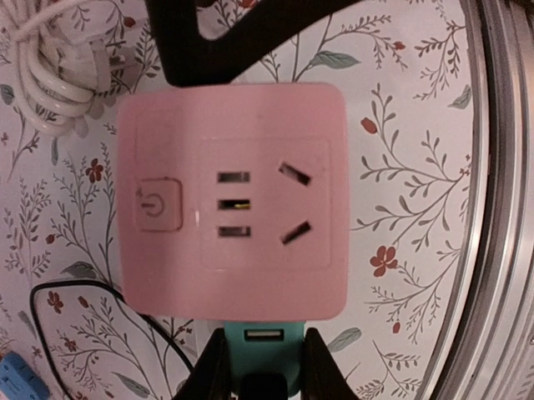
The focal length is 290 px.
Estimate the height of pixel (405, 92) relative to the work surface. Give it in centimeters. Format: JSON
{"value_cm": 0}

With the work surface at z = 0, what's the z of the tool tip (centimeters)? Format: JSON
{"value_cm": 6}

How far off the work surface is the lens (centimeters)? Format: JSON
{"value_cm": 16}

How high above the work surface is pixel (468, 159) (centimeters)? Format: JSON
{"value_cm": 0}

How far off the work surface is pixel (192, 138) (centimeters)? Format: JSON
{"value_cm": 9}

